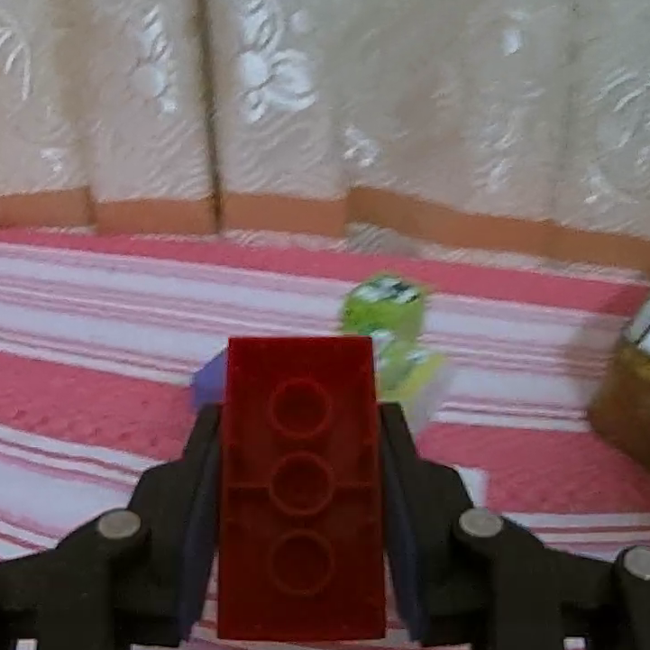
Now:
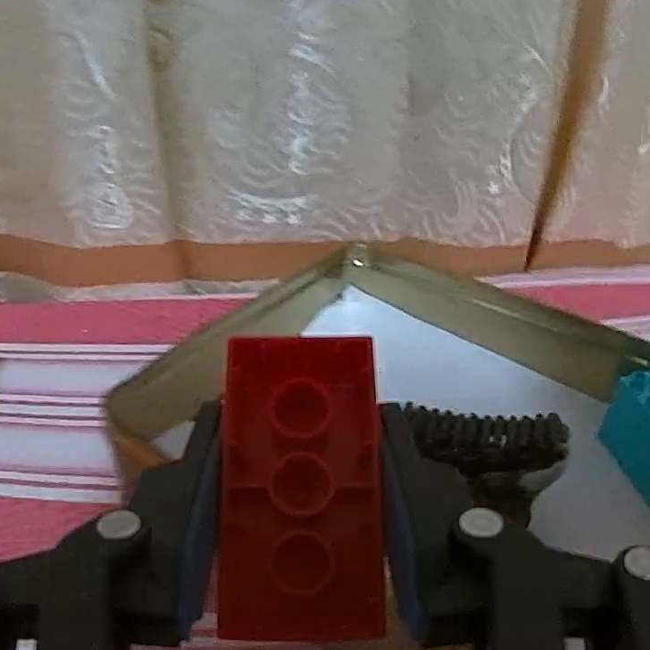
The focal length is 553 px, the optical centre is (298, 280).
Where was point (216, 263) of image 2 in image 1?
[571, 246]
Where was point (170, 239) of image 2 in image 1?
[545, 218]
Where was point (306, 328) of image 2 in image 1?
out of view
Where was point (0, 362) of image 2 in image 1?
hidden
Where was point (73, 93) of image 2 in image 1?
[506, 74]
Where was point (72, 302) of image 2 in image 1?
[446, 263]
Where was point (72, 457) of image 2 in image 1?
[529, 393]
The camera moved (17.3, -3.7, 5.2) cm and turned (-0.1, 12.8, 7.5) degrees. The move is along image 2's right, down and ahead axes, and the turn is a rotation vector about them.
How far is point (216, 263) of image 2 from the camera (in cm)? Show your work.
Same point in image 1: (571, 246)
Lens distortion: too large to triangulate
Depth by eye ≈ 37.8 cm
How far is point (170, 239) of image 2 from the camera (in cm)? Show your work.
Same point in image 1: (545, 218)
Lens distortion: too large to triangulate
Depth by eye ≈ 35.9 cm
